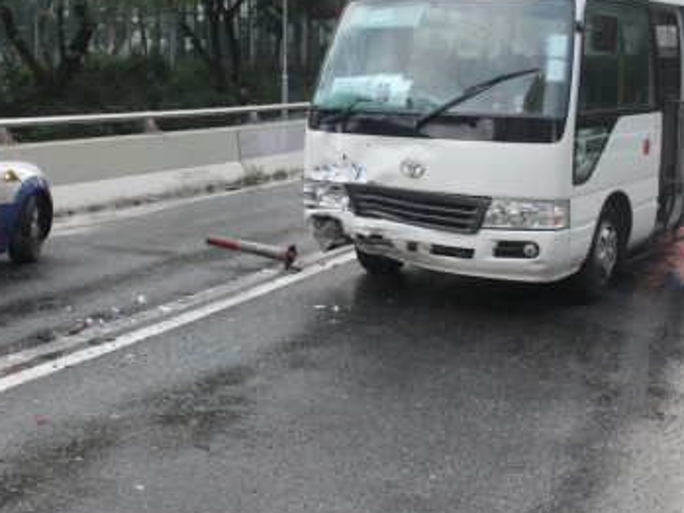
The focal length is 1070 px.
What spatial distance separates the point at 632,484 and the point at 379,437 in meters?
1.28

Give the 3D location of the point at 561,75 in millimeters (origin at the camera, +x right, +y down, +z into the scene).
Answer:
(1632, -1363, 8256)

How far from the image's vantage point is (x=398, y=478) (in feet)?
17.3

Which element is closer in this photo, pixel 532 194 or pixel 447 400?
pixel 447 400

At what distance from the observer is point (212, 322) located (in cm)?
817

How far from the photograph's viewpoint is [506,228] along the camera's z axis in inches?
319

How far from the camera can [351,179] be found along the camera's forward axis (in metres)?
8.54

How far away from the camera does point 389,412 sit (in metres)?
6.26

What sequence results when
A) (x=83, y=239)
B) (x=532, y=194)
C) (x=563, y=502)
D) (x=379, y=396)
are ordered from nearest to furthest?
(x=563, y=502) < (x=379, y=396) < (x=532, y=194) < (x=83, y=239)

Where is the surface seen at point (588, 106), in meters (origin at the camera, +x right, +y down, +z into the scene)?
(1.89, -1.16, 8.51)

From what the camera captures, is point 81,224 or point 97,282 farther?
point 81,224

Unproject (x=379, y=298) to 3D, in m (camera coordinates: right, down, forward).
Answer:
(0.31, 0.35, 9.13)

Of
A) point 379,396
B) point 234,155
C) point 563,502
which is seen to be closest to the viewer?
point 563,502

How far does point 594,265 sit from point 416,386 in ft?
9.23

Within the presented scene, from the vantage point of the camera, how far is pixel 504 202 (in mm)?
8080

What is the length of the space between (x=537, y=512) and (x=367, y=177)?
13.1 ft

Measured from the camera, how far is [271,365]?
23.3 feet

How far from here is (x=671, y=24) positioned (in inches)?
405

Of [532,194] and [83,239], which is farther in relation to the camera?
[83,239]

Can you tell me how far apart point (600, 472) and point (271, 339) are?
289 cm

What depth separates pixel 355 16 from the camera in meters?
9.04

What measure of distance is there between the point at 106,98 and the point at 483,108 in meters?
29.3

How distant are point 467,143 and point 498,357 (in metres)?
1.63
